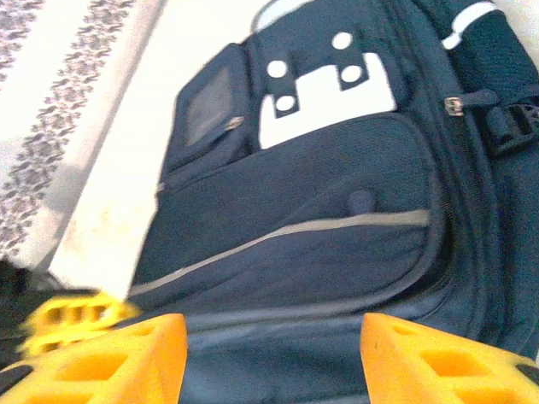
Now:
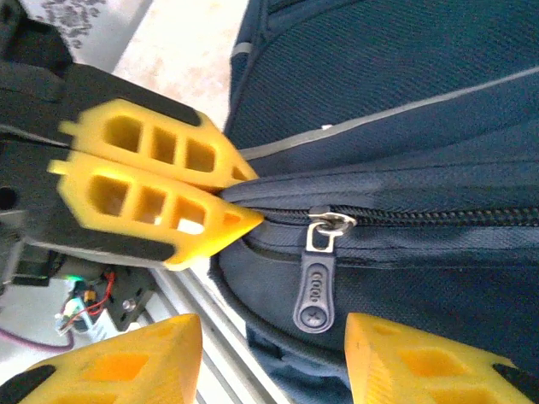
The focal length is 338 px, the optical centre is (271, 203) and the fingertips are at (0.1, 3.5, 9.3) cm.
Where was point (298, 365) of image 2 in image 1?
out of view
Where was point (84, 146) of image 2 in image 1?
[33, 332]
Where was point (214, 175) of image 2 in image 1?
[106, 320]
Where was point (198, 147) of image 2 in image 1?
[96, 307]
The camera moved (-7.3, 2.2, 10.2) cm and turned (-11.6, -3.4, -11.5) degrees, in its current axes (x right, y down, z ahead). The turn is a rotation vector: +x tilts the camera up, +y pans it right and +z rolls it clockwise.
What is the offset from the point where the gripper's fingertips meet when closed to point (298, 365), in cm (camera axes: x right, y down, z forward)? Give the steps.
In image 1: out of view, so can't triangulate
Estimated depth ≈ 14.1 cm
Right of the camera = (x − centre x) × depth / focal length = (298 − 271) × 14.1 / 338 = 1.1 cm
Down from the camera = (y − centre y) × depth / focal length = (365 − 203) × 14.1 / 338 = 6.8 cm
Offset = (right, down, depth) − fingertips = (1.1, 6.8, 14.1) − (0.1, 3.5, 9.3) = (1.0, 3.3, 4.8) cm
Would closing now pinch that exact spot? no
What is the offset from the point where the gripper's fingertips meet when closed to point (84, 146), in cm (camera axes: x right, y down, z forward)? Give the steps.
In image 1: (33, 332)
Lens distortion: small
With the camera's turn undone = (33, 332) rotated by (11.6, 3.4, 11.5) degrees = (58, 212)
Shift in y = 212 − 146 = 66 px
Pixels from centre = 212 − 203 = 9 px
Depth = (focal length × move down − pixels from centre × move ahead) / shift = (338 × 2.2 − 9 × 10.2) / 66 = (743.6 − 91.8) / 66 = 651.8 / 66 = 9.9 cm
Right of the camera = (x − centre x) × depth / focal length = (84 − 271) × 9.9 / 338 = -5.5 cm
Down from the camera = (y − centre y) × depth / focal length = (146 − 203) × 9.9 / 338 = -1.7 cm
Offset = (right, down, depth) − fingertips = (-5.5, -1.7, 9.9) − (0.1, 3.5, 9.3) = (-5.6, -5.2, 0.6) cm
Would closing now pinch that exact spot? no
